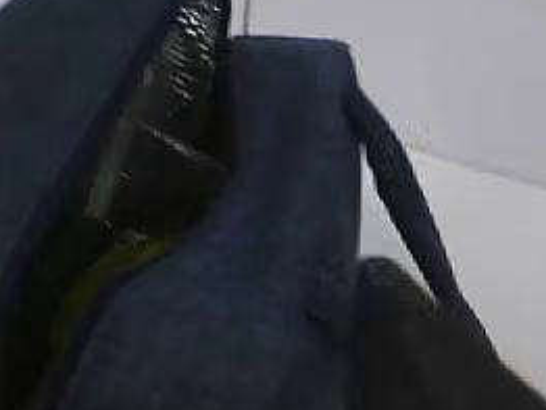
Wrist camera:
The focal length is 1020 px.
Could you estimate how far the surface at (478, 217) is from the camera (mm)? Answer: About 635 mm
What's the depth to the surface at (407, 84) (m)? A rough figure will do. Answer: About 0.65 m
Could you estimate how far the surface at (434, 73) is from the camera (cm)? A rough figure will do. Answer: About 63 cm
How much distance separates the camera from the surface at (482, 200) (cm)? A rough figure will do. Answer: About 65 cm
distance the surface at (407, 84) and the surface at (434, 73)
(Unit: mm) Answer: About 20 mm
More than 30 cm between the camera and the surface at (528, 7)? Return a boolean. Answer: True
